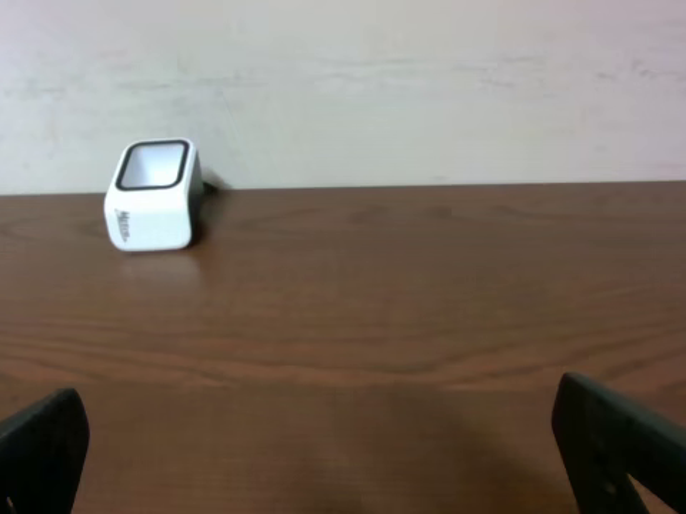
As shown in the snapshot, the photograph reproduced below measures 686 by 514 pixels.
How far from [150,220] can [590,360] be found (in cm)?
40.7

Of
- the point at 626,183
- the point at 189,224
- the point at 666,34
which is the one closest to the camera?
the point at 189,224

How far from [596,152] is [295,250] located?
0.394 metres

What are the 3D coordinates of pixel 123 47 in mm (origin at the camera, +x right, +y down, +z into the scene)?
(-262, -250, 533)

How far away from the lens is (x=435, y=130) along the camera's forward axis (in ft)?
1.890

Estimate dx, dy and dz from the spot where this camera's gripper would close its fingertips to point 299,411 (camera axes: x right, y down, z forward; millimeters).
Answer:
(-22, 67, 208)

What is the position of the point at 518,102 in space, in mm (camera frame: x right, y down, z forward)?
(204, -182, 557)

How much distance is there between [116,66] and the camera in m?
0.543

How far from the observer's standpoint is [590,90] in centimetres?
54.9

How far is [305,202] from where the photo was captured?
0.577 metres

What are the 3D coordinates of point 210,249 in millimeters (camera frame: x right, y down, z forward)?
(-141, -8, 486)

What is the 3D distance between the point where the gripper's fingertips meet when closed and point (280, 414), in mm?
219

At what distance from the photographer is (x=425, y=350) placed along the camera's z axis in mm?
349

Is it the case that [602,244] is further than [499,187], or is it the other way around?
[499,187]

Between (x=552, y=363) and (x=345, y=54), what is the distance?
0.393 metres

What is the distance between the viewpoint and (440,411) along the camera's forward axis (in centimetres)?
30.2

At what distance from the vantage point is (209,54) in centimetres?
53.5

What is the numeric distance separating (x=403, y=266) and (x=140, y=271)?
10.22 inches

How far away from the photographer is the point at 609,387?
1.036 feet

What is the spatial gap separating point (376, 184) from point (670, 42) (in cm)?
35.2

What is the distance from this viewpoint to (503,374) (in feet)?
1.074

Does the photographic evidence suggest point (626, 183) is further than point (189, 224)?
Yes

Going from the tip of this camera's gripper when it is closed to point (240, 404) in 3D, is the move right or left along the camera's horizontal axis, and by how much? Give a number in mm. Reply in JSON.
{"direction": "left", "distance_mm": 62}

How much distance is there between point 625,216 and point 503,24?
9.70 inches

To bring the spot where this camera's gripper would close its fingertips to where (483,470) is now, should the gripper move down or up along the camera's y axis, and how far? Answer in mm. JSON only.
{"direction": "down", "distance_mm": 86}

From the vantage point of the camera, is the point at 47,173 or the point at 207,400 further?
the point at 47,173

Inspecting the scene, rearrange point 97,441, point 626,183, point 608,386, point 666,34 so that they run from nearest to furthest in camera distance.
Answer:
point 97,441 < point 608,386 < point 666,34 < point 626,183
